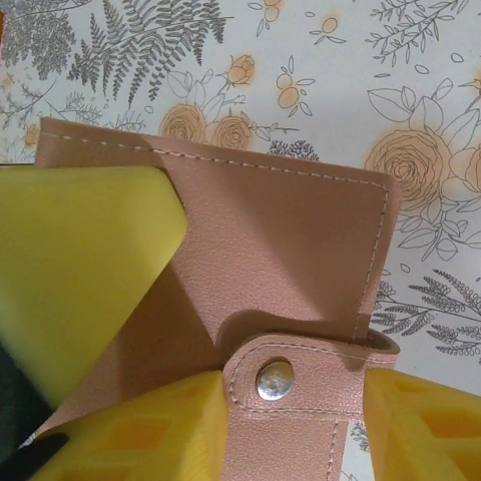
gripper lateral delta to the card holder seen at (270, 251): Left: 0.6 centimeters
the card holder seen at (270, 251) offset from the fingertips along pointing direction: 0.6 centimeters
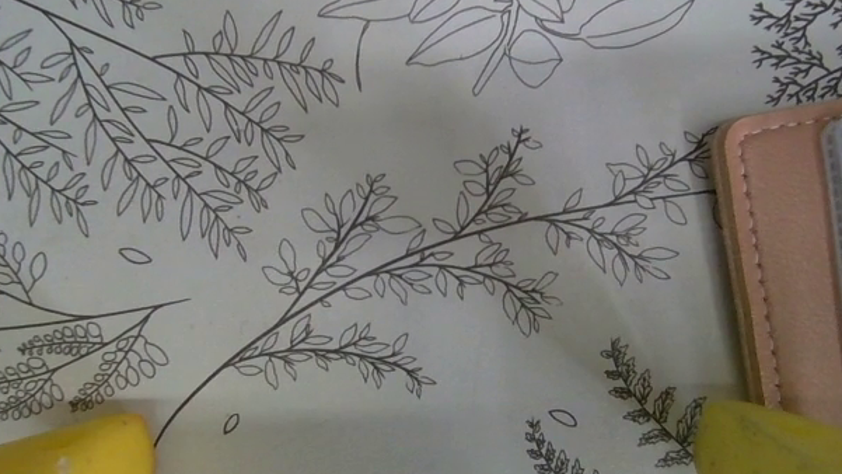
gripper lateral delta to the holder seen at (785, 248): Right: 6.0 centimeters
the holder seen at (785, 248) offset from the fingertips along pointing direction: 1.1 centimeters
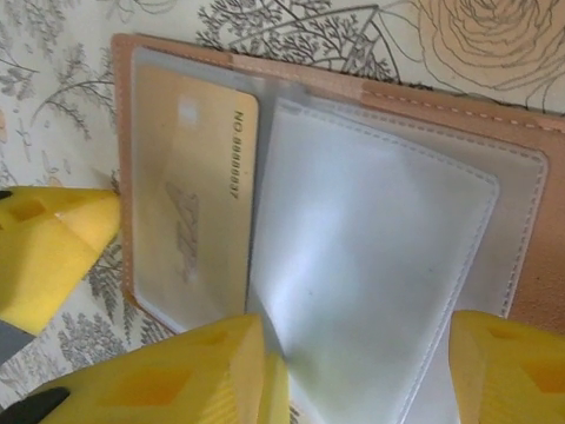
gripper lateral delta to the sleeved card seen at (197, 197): Left: 5.0 centimeters
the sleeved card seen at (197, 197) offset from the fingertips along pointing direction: 6.0 centimeters
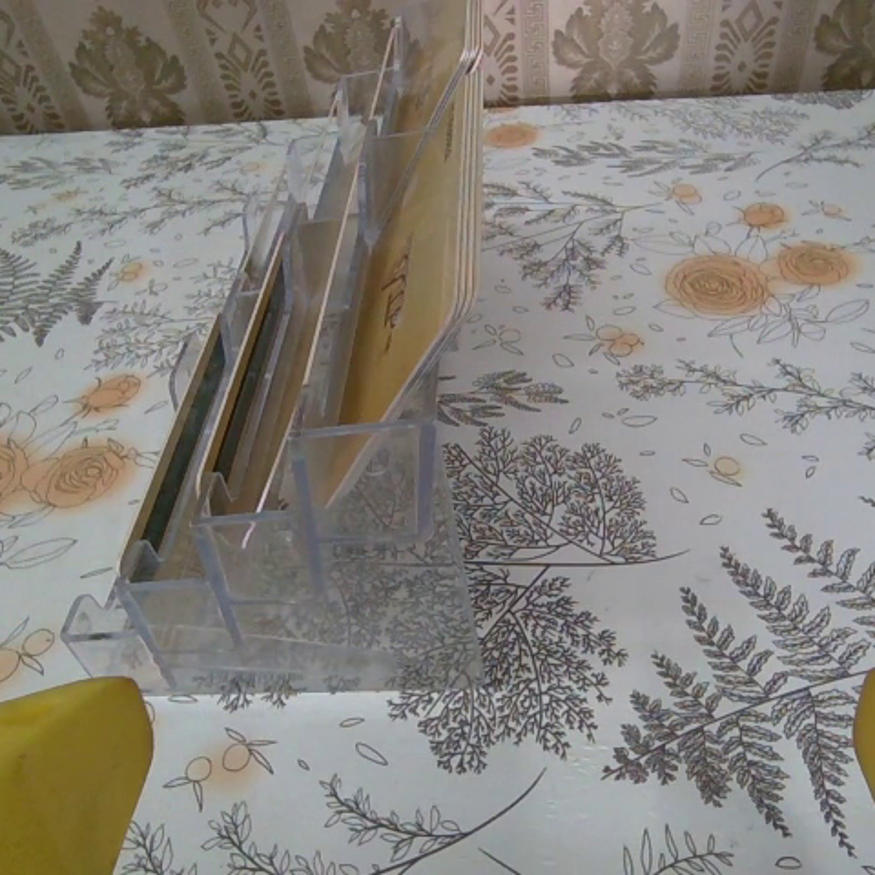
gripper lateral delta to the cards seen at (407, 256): Left: 1.7 centimeters
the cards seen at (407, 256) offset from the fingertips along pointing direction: 7.1 centimeters
